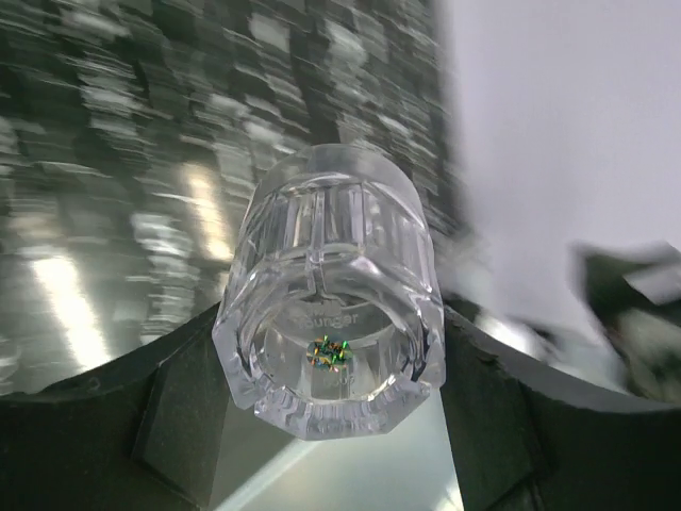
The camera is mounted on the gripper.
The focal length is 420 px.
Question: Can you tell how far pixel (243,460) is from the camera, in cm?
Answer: 45.7 cm

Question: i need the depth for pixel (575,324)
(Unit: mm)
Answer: 793 mm

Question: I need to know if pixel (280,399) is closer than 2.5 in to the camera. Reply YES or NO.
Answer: NO

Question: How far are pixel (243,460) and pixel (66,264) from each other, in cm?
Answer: 27.7 cm

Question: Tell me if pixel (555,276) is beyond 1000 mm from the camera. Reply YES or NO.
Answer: NO

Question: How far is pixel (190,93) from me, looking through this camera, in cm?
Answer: 38.8 cm

